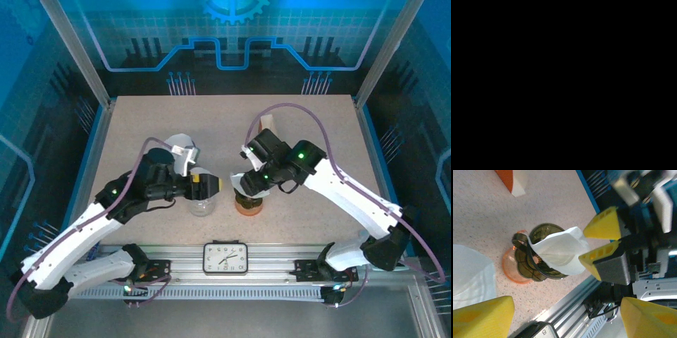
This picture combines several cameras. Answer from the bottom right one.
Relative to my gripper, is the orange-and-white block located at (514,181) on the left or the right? left
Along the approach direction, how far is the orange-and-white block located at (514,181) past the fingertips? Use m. 0.364
